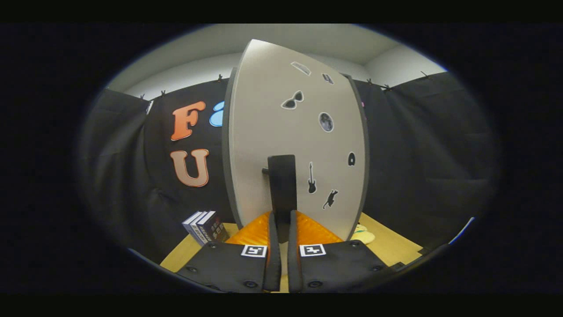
pixel (205, 124) distance from viewpoint	816 millimeters.
farther of pixel (224, 203) and pixel (312, 252)	Pixel (224, 203).
pixel (219, 230) z distance from camera	564 millimeters.
